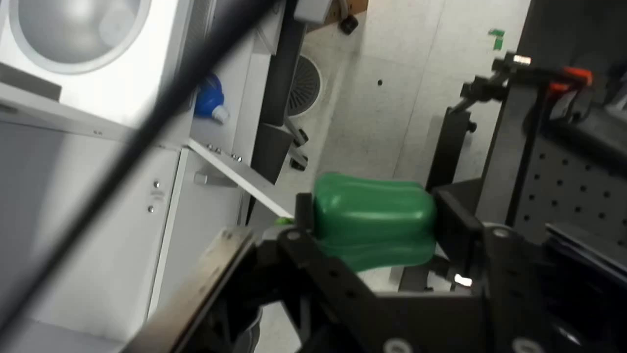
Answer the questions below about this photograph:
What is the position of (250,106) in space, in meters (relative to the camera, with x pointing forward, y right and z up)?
(0.672, -0.119, 0.134)

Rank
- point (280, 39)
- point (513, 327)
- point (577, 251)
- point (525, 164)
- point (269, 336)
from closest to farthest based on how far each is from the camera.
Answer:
point (513, 327) < point (577, 251) < point (525, 164) < point (280, 39) < point (269, 336)

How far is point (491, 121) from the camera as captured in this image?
1153mm

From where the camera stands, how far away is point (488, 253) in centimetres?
10.7

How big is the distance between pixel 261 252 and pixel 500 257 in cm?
7.4

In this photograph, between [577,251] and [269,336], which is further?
[269,336]

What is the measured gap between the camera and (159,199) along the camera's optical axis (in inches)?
16.98

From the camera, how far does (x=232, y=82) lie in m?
0.649

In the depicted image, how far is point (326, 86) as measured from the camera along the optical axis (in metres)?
1.269

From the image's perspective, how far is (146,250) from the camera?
42.9cm

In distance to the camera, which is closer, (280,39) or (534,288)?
(534,288)

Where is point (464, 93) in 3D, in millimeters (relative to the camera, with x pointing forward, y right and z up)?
(562, 235, 131)

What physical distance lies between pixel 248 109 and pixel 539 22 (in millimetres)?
465

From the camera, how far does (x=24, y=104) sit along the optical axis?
9.01 inches

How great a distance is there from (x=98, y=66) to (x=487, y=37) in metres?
1.221

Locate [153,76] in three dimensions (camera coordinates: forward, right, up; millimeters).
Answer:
(362, -161, 102)

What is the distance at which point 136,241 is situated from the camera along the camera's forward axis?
431 millimetres

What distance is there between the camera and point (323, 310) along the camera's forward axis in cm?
8.8

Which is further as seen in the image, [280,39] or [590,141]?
[280,39]

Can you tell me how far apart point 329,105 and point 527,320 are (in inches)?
48.03

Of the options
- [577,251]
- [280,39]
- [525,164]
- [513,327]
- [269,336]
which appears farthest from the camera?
[269,336]

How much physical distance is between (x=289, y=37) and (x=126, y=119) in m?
0.470

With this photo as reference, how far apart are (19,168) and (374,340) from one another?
1.786 feet
